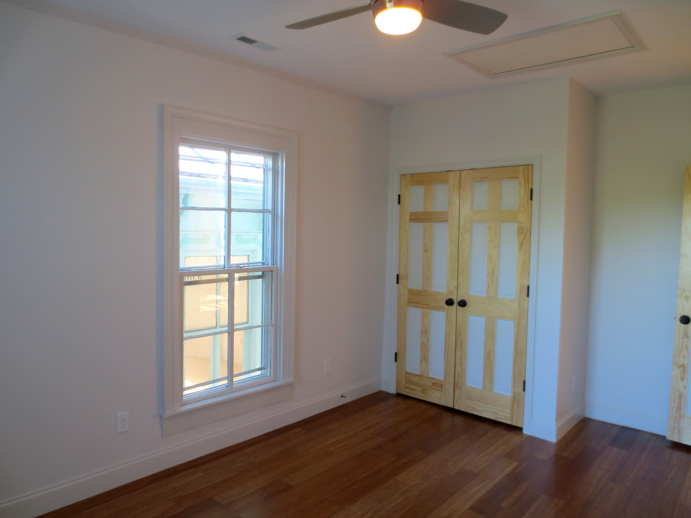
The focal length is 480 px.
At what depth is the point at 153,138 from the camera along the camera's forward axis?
9.45ft

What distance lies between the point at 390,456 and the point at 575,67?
9.60 ft

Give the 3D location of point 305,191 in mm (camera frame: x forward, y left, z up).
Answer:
(3803, 316, 534)

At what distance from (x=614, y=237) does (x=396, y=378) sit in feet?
7.34

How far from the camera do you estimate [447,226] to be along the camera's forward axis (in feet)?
13.5

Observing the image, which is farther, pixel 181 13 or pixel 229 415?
pixel 229 415

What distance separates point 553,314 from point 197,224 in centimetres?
265

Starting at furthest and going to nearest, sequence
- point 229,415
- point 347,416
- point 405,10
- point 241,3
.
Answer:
point 347,416 > point 229,415 > point 241,3 > point 405,10

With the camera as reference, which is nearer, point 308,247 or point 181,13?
point 181,13

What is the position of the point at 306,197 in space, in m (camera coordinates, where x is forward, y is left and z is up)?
(3.81, 0.31, 0.49)

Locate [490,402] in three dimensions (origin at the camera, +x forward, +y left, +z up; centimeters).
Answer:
(391, -118, -117)

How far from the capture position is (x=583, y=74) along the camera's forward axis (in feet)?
11.1

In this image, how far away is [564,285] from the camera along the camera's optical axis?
3.59 m

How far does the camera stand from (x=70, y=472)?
2.62m

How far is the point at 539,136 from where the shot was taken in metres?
3.62

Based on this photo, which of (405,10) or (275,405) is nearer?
(405,10)

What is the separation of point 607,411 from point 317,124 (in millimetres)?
3373

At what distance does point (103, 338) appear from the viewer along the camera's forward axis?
2.72 m

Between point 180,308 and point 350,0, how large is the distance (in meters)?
2.03

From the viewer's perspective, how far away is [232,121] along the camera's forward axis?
10.6 ft

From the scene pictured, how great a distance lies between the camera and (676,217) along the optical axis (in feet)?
12.0

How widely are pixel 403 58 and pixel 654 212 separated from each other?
7.67 feet

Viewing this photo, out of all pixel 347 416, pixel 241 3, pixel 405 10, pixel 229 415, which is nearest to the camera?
pixel 405 10
